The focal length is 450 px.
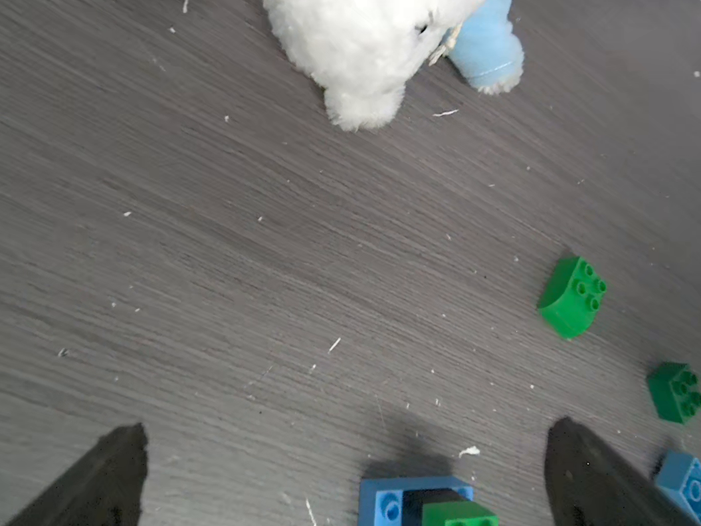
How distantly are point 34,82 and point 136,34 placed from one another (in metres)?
0.056

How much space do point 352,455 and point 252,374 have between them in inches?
2.87

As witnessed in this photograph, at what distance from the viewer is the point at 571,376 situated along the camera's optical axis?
0.346 m

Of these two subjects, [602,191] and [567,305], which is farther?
[602,191]

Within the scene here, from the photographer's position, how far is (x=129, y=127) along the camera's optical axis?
0.226 metres

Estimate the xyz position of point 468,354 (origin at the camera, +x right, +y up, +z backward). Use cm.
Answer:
(7.7, -5.4, -30.7)

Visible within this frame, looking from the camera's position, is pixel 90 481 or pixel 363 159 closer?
pixel 90 481

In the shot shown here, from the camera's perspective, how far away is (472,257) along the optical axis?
0.317 metres

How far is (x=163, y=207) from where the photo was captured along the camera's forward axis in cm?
23.1

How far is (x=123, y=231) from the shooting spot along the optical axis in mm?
222

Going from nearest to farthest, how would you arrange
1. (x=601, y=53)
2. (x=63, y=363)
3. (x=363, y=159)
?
1. (x=63, y=363)
2. (x=363, y=159)
3. (x=601, y=53)

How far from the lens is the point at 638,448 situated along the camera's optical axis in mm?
368

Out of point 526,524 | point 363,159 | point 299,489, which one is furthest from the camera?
point 526,524

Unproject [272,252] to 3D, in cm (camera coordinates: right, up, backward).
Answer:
(-4.4, 0.7, -25.5)

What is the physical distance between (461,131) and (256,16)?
0.533ft

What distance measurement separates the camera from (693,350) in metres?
0.413

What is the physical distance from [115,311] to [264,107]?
13.2 centimetres

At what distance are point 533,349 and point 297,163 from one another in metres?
0.209

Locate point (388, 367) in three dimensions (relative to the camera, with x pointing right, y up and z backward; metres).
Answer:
(0.023, -0.057, -0.281)

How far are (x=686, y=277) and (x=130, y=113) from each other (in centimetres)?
47.4

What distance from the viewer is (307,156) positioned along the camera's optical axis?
268 mm

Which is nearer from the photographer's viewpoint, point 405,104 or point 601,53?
point 405,104

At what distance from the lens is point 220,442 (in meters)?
0.236
